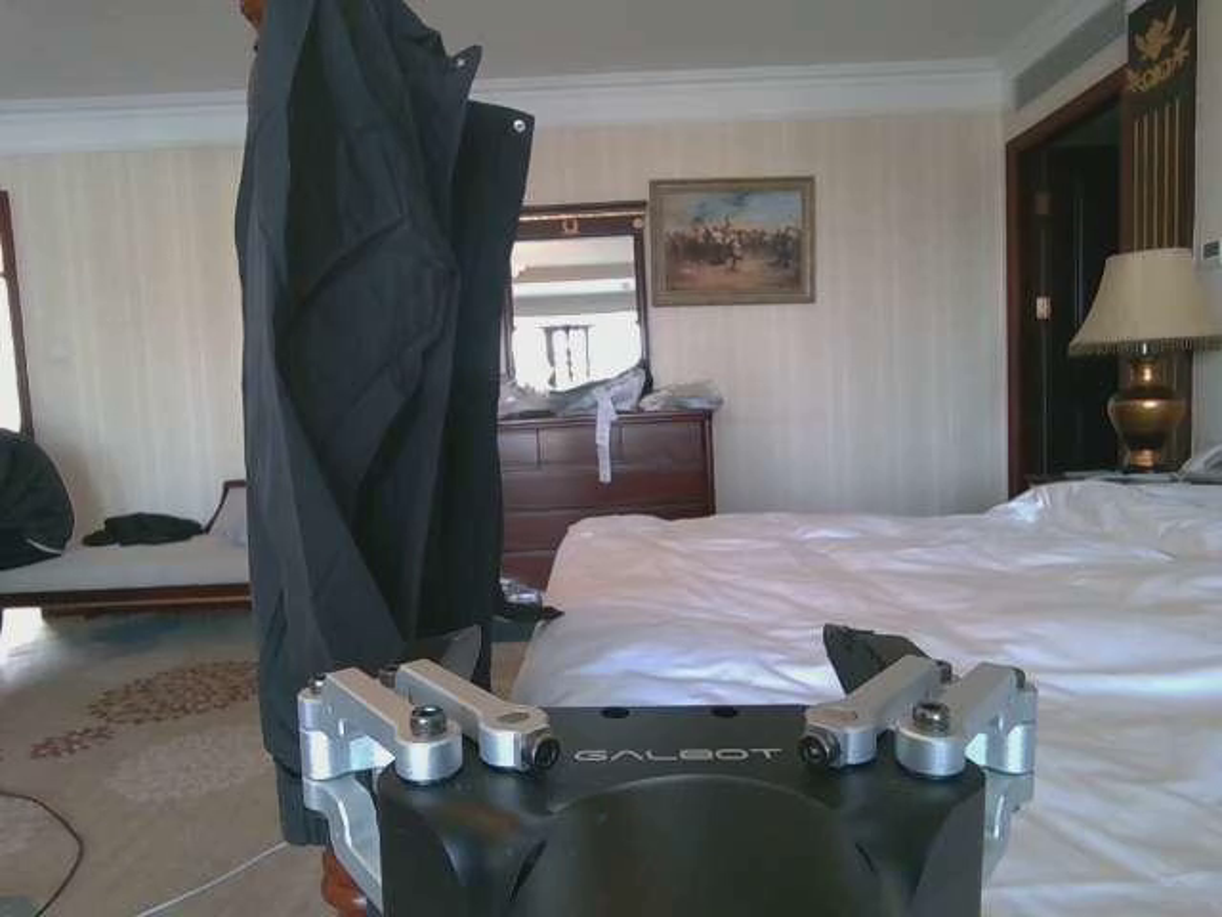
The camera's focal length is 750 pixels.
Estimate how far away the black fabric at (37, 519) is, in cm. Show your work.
True size: about 48.1 cm
Edge pixels: (37, 446), (37, 560)
Size in pixels = 560 - 446 = 114 px
Depth = focal length * true size / size in pixels = 750 * 48.1 / 114 = 316.4 cm
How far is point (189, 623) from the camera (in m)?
3.521
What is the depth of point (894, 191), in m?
3.757
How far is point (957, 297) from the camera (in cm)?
379.9
